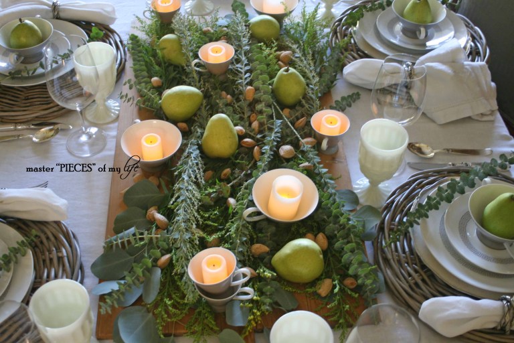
sensor-to-silver spoon at <432, 152> distance (feet) ... 5.0
the stacked plate at <393, 39> z distance from camera (feet) ... 5.5
the clear wine glass at <74, 88> camera depth (feet) ... 4.7
